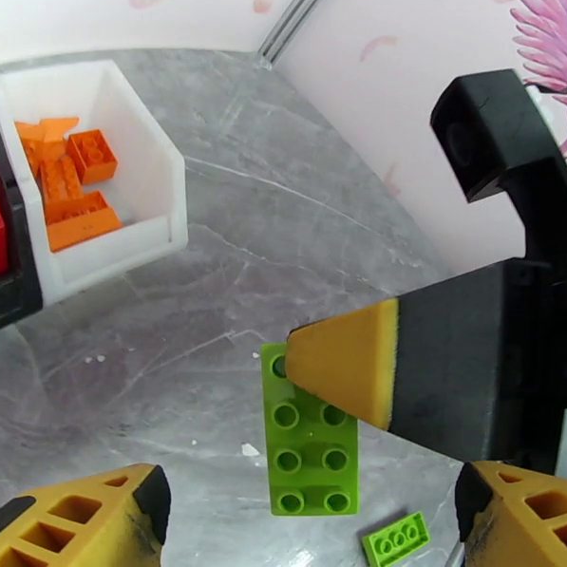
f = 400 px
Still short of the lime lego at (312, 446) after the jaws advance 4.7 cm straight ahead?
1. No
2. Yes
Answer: 1. No
